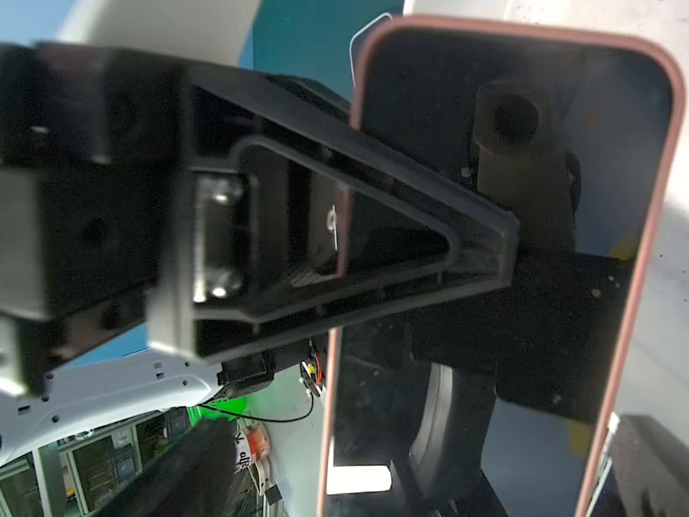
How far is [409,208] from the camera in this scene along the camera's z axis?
0.089 m

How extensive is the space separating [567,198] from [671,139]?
24mm

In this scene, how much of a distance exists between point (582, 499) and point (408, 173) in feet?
0.302

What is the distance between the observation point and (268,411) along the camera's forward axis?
2.832 ft

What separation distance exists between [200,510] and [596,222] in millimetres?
104

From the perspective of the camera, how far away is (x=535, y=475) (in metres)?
0.107

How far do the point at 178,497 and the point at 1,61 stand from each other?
0.255 ft

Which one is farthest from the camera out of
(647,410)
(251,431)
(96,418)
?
(251,431)

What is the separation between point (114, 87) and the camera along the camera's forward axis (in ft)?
0.260

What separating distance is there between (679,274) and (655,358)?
46 mm

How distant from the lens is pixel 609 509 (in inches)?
9.36

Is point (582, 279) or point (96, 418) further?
point (96, 418)

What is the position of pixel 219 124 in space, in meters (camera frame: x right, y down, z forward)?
(-0.025, -0.026, 0.088)

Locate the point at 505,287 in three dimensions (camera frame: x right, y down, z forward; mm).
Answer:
(40, 6, 97)

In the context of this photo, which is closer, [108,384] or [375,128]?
[375,128]

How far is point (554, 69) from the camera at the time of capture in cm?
8.0

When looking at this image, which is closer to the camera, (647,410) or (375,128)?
(375,128)

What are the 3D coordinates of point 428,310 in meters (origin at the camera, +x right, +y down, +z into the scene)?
(0.022, 0.012, 0.105)

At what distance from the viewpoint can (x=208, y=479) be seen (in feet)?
0.329

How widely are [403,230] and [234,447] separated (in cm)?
6.8

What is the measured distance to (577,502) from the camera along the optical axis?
0.344 ft

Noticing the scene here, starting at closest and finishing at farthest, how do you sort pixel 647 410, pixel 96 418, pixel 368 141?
pixel 368 141
pixel 647 410
pixel 96 418

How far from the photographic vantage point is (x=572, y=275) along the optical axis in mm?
91
